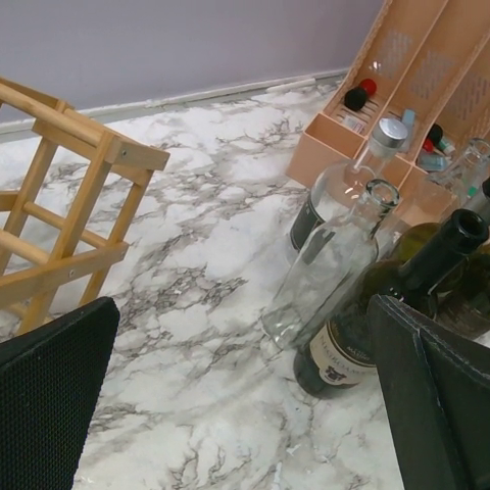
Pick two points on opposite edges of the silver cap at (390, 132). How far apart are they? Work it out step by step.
True size ≈ 3.3 cm
Opposite edges: (376, 125), (406, 140)
Size in the image = √((406 - 376)² + (140 - 125)²) = 34 px
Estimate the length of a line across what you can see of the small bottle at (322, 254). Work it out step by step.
True size ≈ 4.8 cm
Opposite edges: (307, 242), (347, 276)
Size in the image = √((347 - 307)² + (276 - 242)²) = 52 px
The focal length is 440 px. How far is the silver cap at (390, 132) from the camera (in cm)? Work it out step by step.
Distance = focal length × true size / size in the image = 440 × 3.3 / 34 = 42.7 cm
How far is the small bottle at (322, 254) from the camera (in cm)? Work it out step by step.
Distance = focal length × true size / size in the image = 440 × 4.8 / 52 = 40.6 cm
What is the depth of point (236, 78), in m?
0.80
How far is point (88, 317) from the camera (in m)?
0.12
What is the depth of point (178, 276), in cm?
55.4
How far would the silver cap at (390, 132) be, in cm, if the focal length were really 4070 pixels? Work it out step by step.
Distance = focal length × true size / size in the image = 4070 × 3.3 / 34 = 395.0 cm
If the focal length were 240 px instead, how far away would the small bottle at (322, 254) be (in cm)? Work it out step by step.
Distance = focal length × true size / size in the image = 240 × 4.8 / 52 = 22.2 cm
